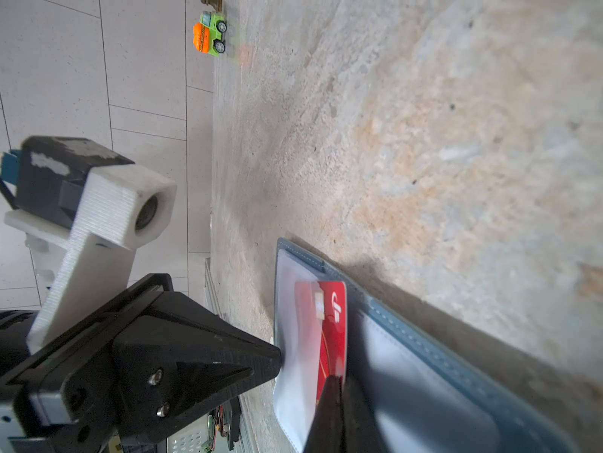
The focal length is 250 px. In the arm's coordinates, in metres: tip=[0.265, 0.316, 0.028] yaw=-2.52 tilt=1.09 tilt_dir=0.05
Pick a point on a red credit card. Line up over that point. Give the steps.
Red credit card: at (333, 346)
Going straight down, the gripper lands at: (368, 378)
Offset right in the image ≈ -0.006 m
Offset up in the image ≈ 0.013 m
Image right, in the arm's axes = (cos(yaw), sin(yaw)) = (cos(-2.52), sin(-2.52)) = (-0.813, -0.582)
Image up, in the arm's axes = (-sin(yaw), cos(yaw)) = (0.582, -0.813)
Move = offset right × image right + offset up × image up = -0.006 × (-0.813, -0.582) + 0.013 × (0.582, -0.813) = (0.012, -0.007) m
Goal = tip + move = (0.265, 0.316) + (0.012, -0.007) = (0.277, 0.309) m
Distance to move = √(0.012² + (-0.007)²) = 0.014 m
Already lined up (within 0.02 m)? 0.014 < 0.02, so yes
